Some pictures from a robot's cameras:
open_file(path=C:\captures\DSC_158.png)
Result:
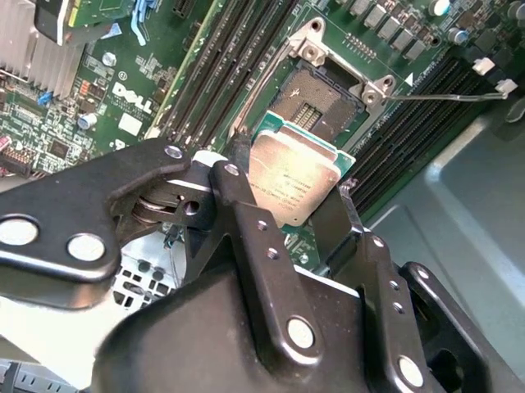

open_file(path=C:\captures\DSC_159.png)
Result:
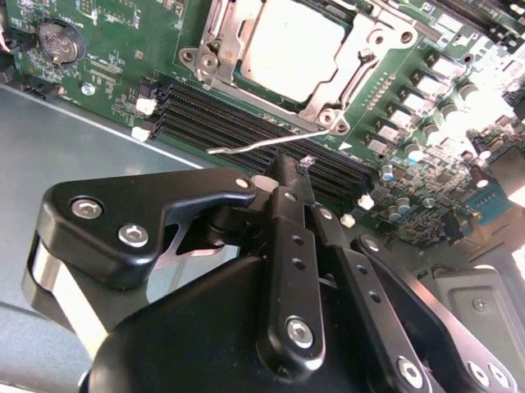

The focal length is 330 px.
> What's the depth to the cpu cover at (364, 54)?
Approx. 157 mm.
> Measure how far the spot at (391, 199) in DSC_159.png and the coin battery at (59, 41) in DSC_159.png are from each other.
Approx. 219 mm.
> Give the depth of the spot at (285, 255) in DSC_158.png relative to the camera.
Approx. 78 mm.
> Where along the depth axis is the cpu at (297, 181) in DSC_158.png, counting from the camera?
Approx. 145 mm.
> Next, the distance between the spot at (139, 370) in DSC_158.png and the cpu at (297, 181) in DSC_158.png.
Approx. 108 mm.
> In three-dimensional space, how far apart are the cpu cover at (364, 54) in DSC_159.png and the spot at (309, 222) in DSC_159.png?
Approx. 93 mm.
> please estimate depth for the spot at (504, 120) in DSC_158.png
Approx. 195 mm.
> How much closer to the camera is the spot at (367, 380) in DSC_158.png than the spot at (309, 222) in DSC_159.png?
53 mm.
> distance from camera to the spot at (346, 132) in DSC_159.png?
Approx. 189 mm.
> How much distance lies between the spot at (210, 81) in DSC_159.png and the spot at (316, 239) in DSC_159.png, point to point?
Approx. 113 mm.
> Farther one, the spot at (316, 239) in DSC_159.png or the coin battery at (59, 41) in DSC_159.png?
The coin battery at (59, 41) in DSC_159.png.
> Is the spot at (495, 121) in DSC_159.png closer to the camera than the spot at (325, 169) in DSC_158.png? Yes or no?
No.
